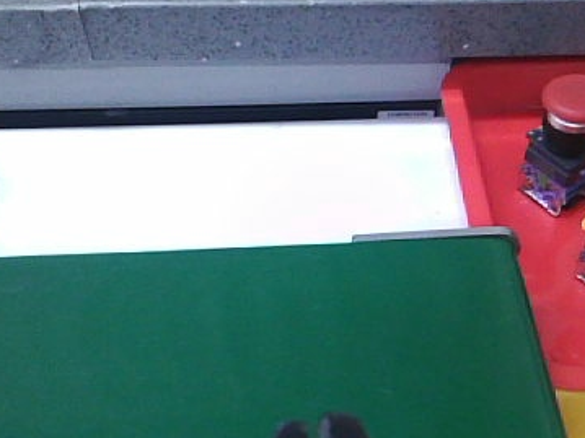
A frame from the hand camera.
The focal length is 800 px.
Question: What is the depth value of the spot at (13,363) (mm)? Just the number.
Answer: 336

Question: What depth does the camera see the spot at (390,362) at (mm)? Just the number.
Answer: 330

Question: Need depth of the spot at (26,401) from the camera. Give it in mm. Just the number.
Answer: 323

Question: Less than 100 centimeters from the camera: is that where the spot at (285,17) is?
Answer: yes

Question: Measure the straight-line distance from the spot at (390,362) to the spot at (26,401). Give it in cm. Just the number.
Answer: 14.8

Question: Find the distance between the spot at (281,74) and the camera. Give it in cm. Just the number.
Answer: 52.7

